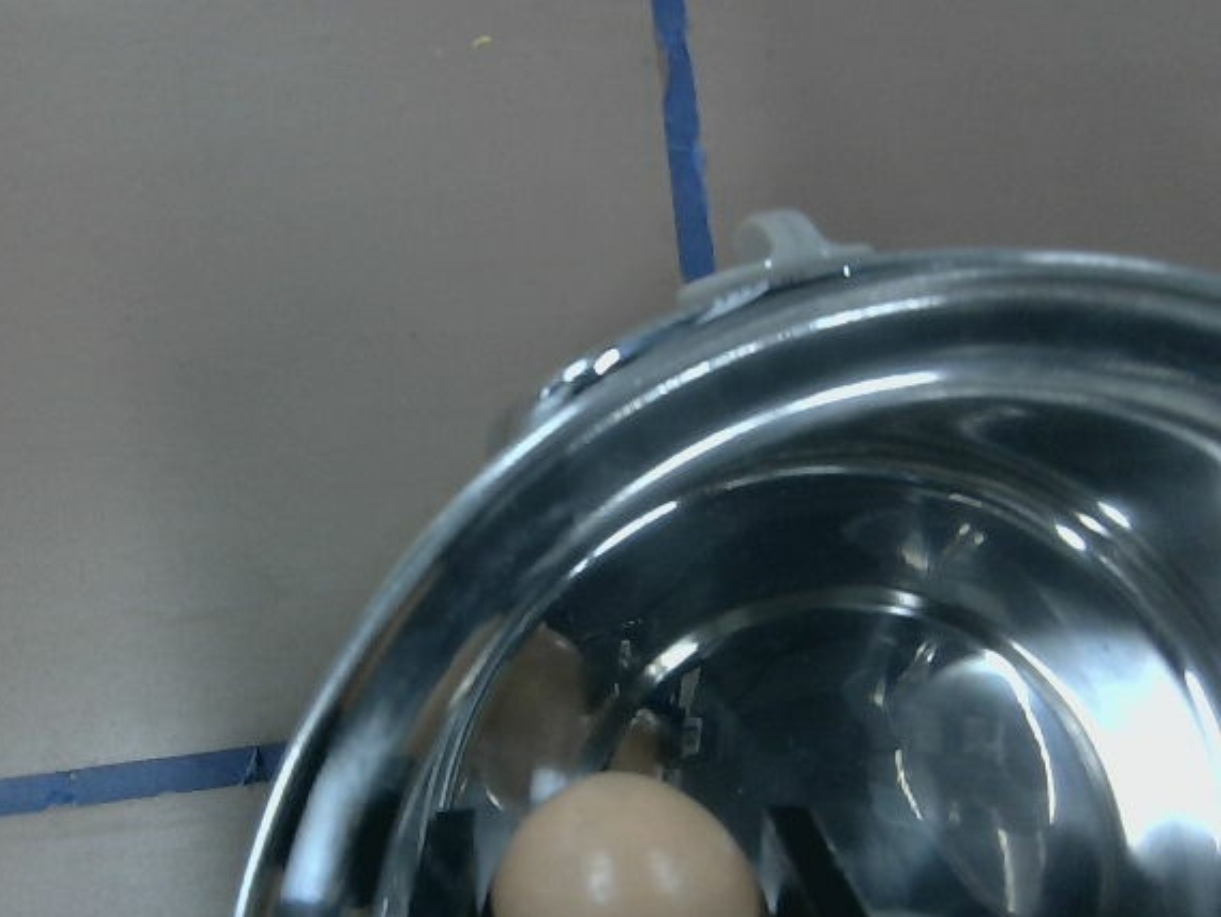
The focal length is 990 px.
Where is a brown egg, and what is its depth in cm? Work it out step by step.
Location: (628, 907)
Edge pixels: (493, 898), (761, 898)
Span in pixels = 761 - 493 = 268 px
True span ≈ 3.7 cm
Depth = focal length × true span / span in pixels = 990 × 3.7 / 268 = 13.7 cm
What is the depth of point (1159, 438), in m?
0.18
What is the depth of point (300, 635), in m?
0.27
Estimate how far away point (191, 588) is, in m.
0.27
